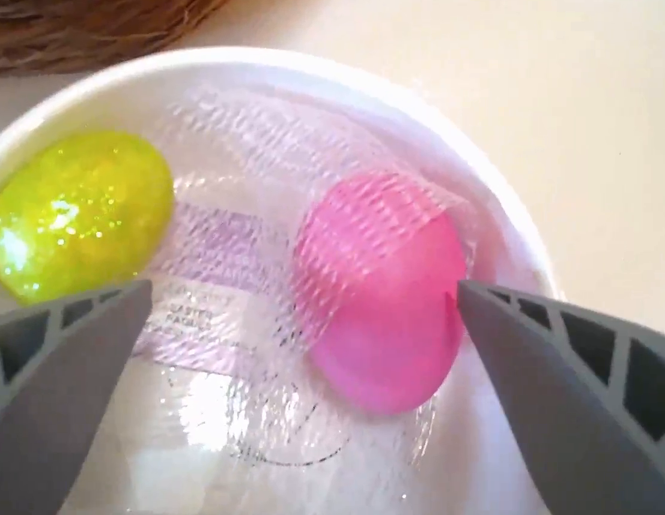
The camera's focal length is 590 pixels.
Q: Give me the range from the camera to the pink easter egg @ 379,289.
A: 12.7 centimeters
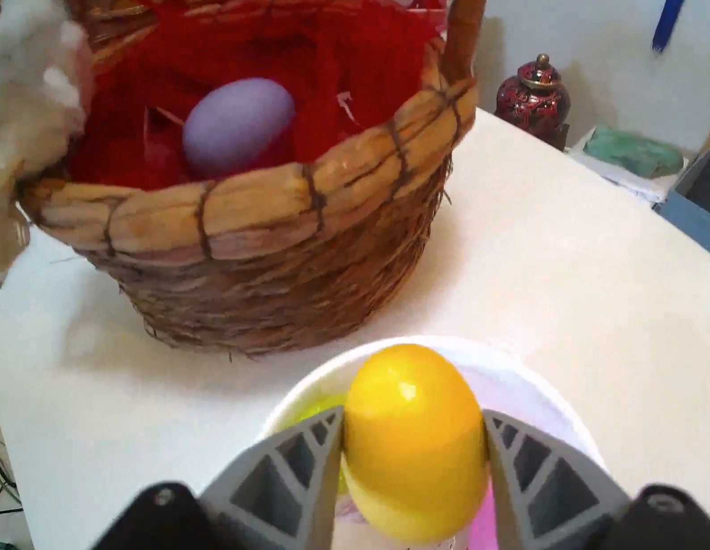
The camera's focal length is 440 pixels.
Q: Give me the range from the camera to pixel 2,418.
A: 23.7 centimeters
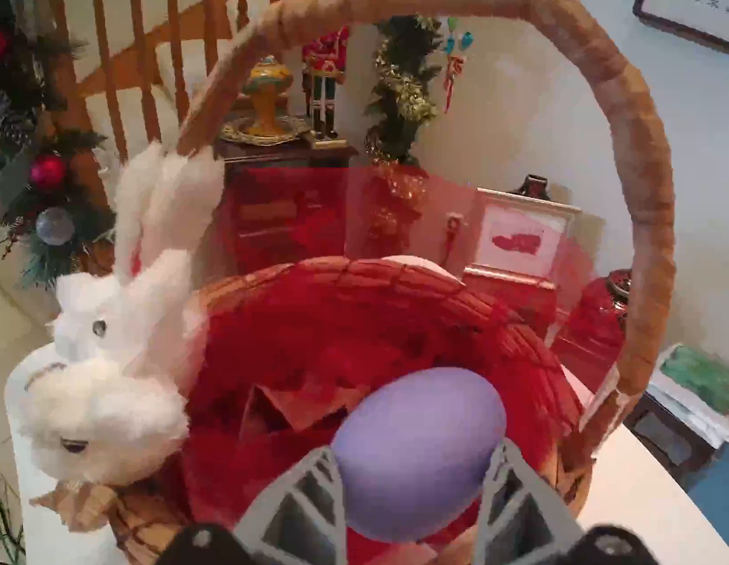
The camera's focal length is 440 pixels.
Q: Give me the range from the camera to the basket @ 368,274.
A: 28.7 centimeters
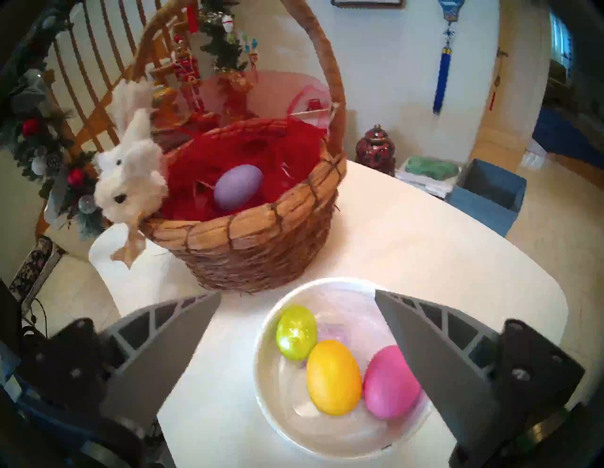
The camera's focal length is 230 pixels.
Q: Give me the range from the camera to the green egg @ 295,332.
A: 17.9 centimeters
